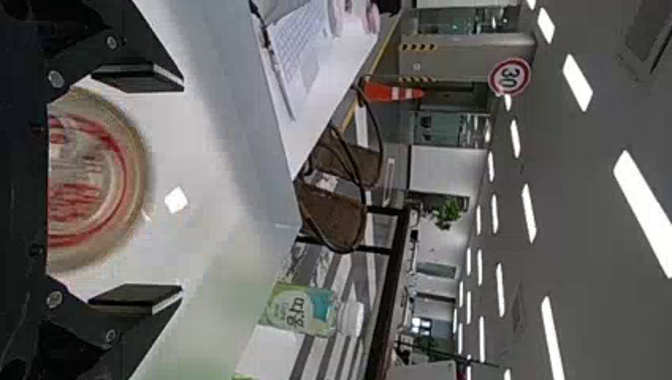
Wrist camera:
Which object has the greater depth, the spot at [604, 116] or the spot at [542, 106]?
The spot at [542, 106].
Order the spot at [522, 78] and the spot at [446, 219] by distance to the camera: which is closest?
The spot at [522, 78].
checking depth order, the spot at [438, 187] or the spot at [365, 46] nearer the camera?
The spot at [365, 46].
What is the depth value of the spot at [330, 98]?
Roughly 114 centimetres.
